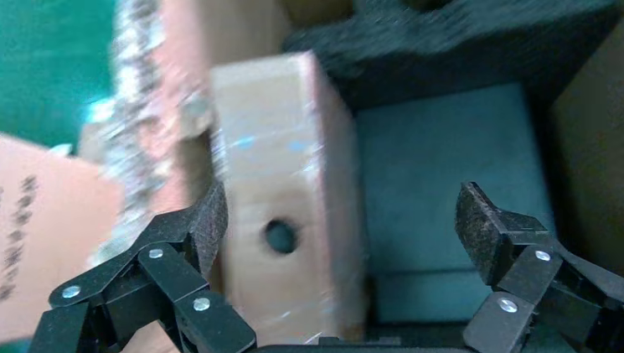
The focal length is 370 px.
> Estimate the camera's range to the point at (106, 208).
approx. 42.9 inches
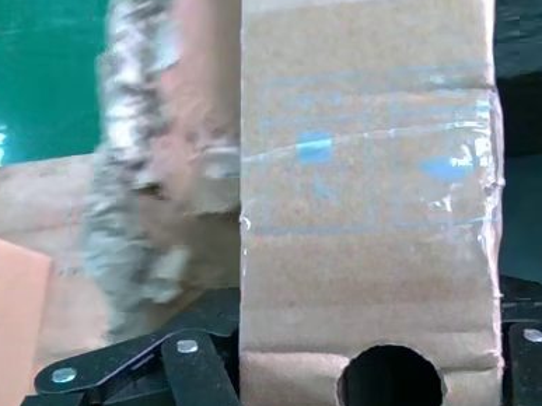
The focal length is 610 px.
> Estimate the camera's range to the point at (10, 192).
approx. 53.9 inches
